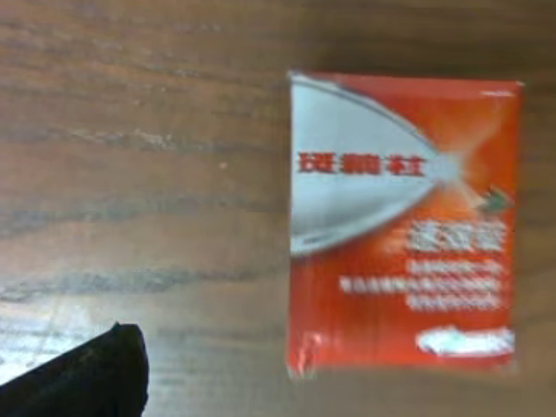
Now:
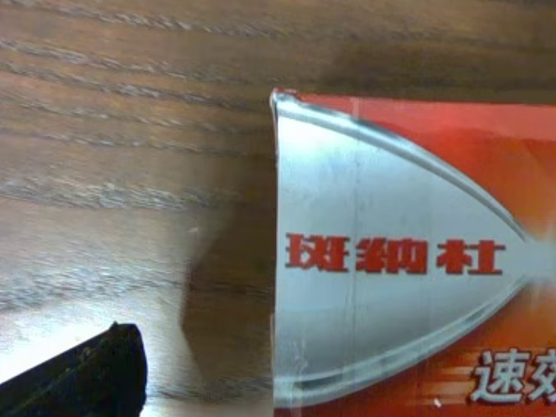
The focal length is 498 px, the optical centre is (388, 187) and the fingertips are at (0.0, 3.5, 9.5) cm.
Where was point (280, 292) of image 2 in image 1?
[294, 188]
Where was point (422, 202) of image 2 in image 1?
[378, 134]
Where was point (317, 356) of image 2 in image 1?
[318, 223]
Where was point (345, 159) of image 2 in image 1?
[333, 109]
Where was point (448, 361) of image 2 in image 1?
[393, 226]
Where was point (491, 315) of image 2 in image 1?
[418, 200]
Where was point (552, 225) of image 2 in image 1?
[454, 148]
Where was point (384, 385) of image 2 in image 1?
[356, 240]
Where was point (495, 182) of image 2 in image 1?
[421, 123]
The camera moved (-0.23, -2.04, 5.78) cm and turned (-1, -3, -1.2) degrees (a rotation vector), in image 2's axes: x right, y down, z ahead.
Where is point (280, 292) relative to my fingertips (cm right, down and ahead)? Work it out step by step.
In image 1: (294, 188)
Lens distortion: small
Without the rotation = (294, 188) rotated by (1, 3, 1.2) degrees = (321, 178)
Disparity in y = 178 - 292 = -114 px
Pixels from centre = 178 - 187 = -9 px
Depth = (focal length * move down - pixels from centre * move ahead) / disparity = (498 * (-2.04) - (-9) * 5.78) / (-114) = (-1015.92 - (-52.02)) / (-114) = -963.9 / (-114) = 8.5 cm
Right of the camera = (x - centre x) * depth / focal length = (280 - 388) * 8.5 / 498 = -1.8 cm
Down from the camera = (y - centre y) * depth / focal length = (292 - 187) * 8.5 / 498 = 1.8 cm
From the fingertips = (right, down, depth) - fingertips = (-1.8, 1.8, 8.5) - (0.0, 3.5, 9.5) = (-1.8, -1.7, -1.0) cm
Between the fingers? no
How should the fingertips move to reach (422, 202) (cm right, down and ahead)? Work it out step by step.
In image 1: (378, 134)
Lens distortion: small
Without the rotation = (378, 134) rotated by (1, 3, 1.2) degrees = (405, 125)
Disparity in y = 125 - 202 = -77 px
Pixels from centre = 125 - 187 = -62 px
Depth = (focal length * move down - pixels from centre * move ahead) / disparity = (498 * (-2.04) - (-62) * 5.78) / (-77) = (-1015.92 - (-358.36)) / (-77) = -657.56 / (-77) = 8.5 cm
Right of the camera = (x - centre x) * depth / focal length = (422 - 388) * 8.5 / 498 = 0.6 cm
Down from the camera = (y - centre y) * depth / focal length = (202 - 187) * 8.5 / 498 = 0.3 cm
From the fingertips = (right, down, depth) - fingertips = (0.6, 0.3, 8.5) - (0.0, 3.5, 9.5) = (0.6, -3.2, -1.0) cm
Between the fingers? no
